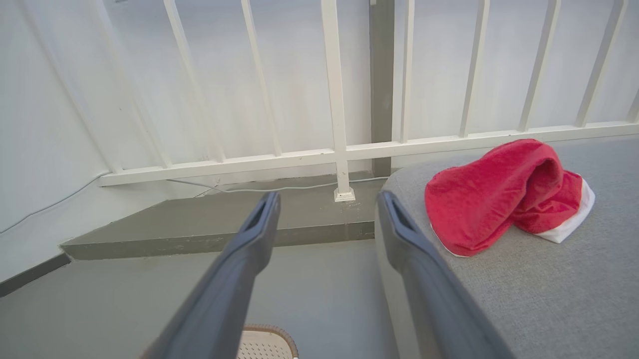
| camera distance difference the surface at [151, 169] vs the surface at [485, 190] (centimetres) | 56 |
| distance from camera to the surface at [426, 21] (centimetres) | 79 |
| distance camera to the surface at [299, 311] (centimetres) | 60 |
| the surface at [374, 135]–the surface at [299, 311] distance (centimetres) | 66 |
